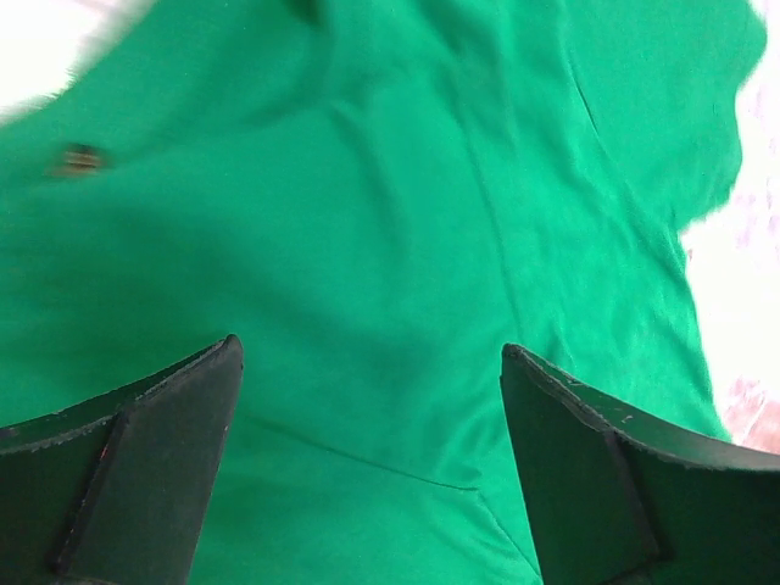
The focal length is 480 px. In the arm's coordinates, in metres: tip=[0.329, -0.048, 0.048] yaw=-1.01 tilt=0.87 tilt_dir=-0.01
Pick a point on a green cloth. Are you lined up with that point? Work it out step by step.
Green cloth: pixel (385, 191)
Going straight down, the gripper lands at: (324, 329)
Error right in the picture ≈ 0.025 m
Error up in the picture ≈ 0.051 m
Picture right, in the arm's axes = (cos(yaw), sin(yaw)) = (cos(-1.01), sin(-1.01)) = (0.532, -0.847)
Picture up, in the arm's axes = (-sin(yaw), cos(yaw)) = (0.847, 0.532)
Move = error right × picture right + error up × picture up = 0.025 × (0.532, -0.847) + 0.051 × (0.847, 0.532) = (0.056, 0.006) m
New position = tip + move = (0.329, -0.048) + (0.056, 0.006) = (0.385, -0.042) m
Length of the move = √(0.056² + 0.006²) = 0.056 m
Lined up (within 0.02 m)? 0.056 ≥ 0.02, so no
